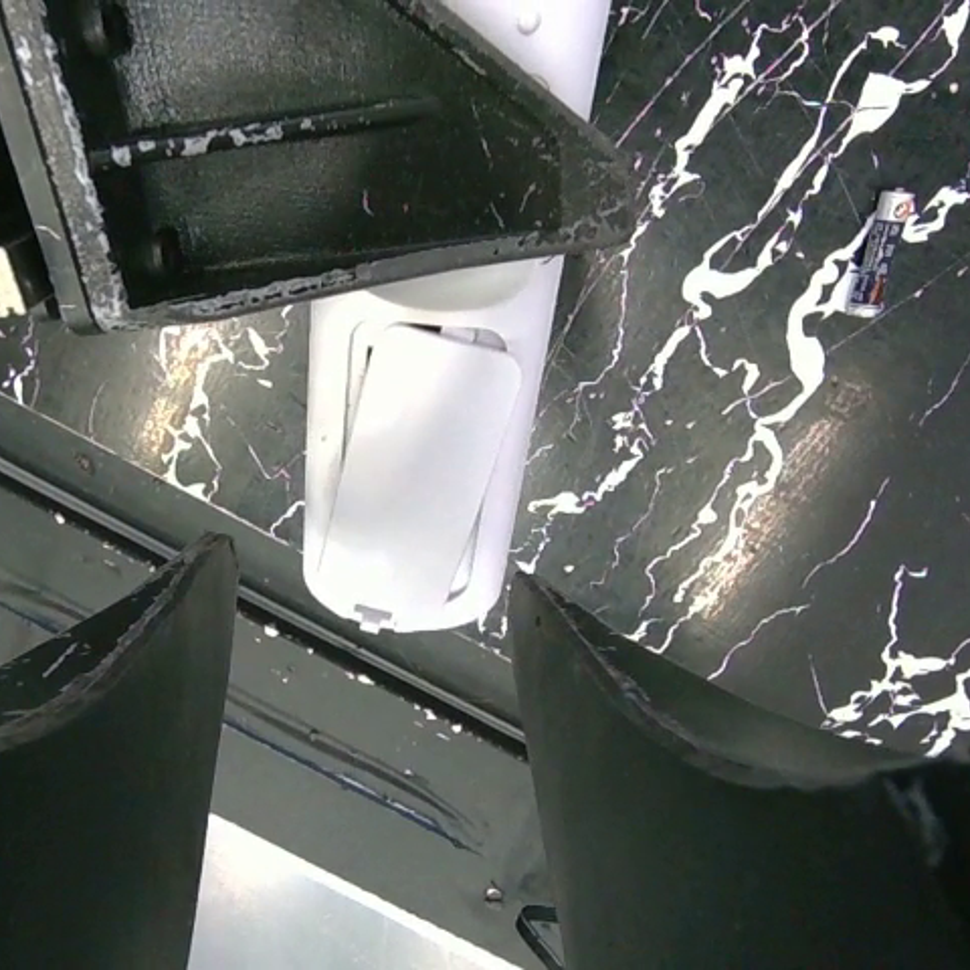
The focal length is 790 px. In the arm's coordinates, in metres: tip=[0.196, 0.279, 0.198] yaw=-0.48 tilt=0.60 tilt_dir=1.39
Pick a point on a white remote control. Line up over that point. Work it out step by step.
White remote control: pixel (421, 473)
Going straight down, the gripper lands at: (381, 571)
Offset right in the picture ≈ 0.009 m
Offset up in the picture ≈ 0.023 m
Picture right, in the arm's axes = (cos(yaw), sin(yaw)) = (cos(-0.48), sin(-0.48)) = (0.887, -0.462)
Picture up, in the arm's axes = (-sin(yaw), cos(yaw)) = (0.462, 0.887)
Move = offset right · picture right + offset up · picture up = 0.009 · (0.887, -0.462) + 0.023 · (0.462, 0.887) = (0.019, 0.016) m
Target = tip + move = (0.196, 0.279) + (0.019, 0.016) = (0.215, 0.295) m
Length of the move = √(0.019² + 0.016²) = 0.025 m
Lined up to begin with (within 0.02 m)? 0.025 ≥ 0.02, so no
